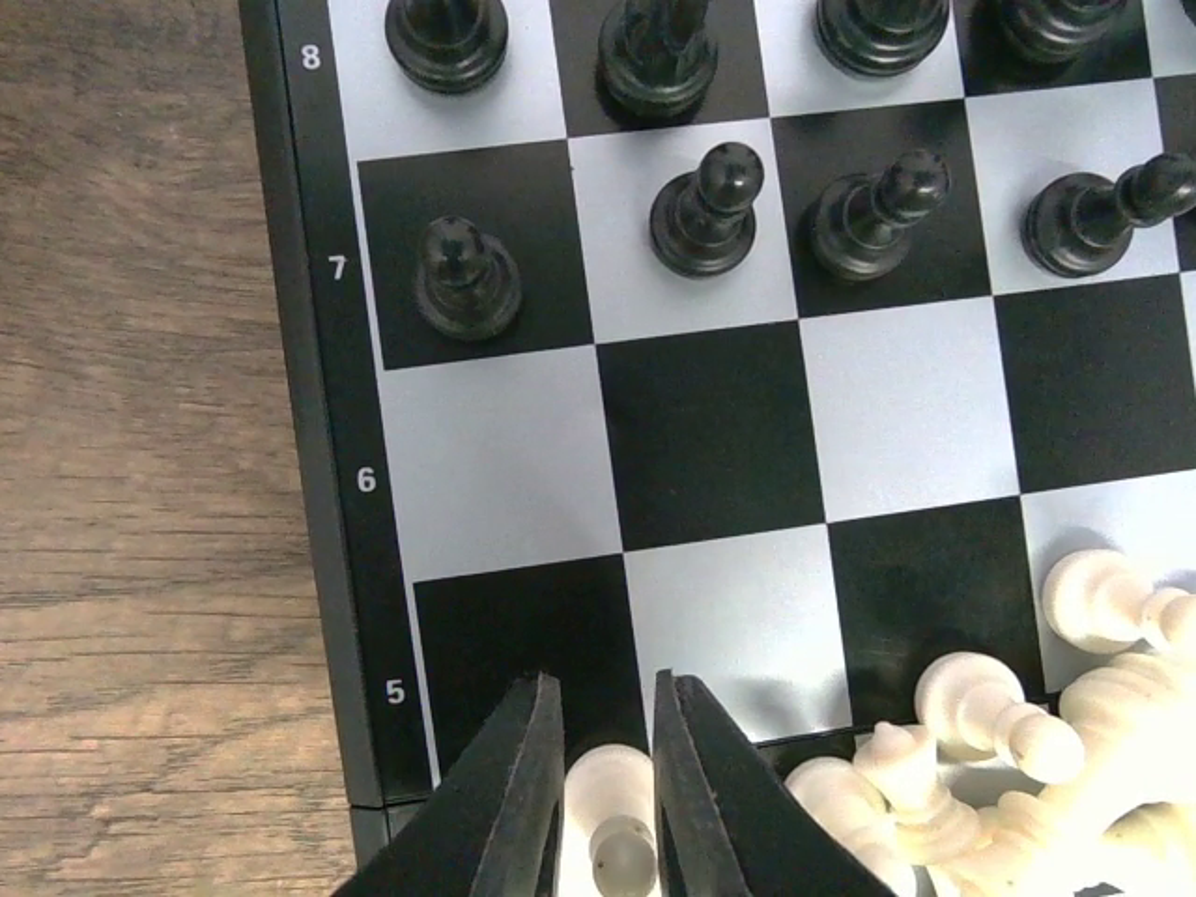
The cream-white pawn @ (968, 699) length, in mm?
22 millimeters
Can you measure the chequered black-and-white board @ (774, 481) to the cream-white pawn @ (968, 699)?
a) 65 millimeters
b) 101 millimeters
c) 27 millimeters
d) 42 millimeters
d)
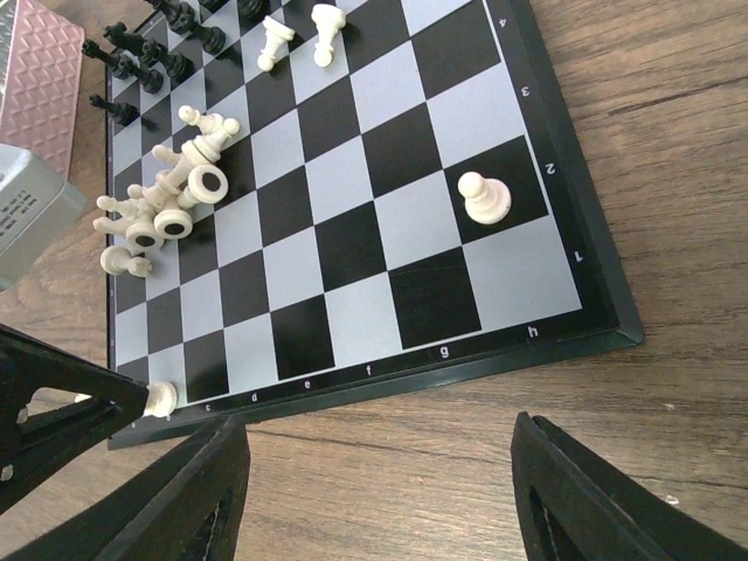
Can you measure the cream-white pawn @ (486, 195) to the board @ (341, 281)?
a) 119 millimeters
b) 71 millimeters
b)
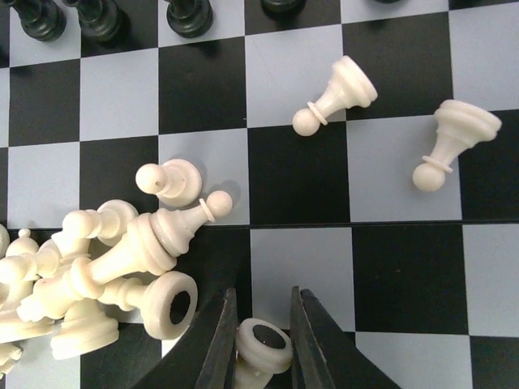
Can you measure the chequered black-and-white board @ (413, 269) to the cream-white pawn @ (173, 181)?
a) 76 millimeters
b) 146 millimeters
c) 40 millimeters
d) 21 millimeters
a)
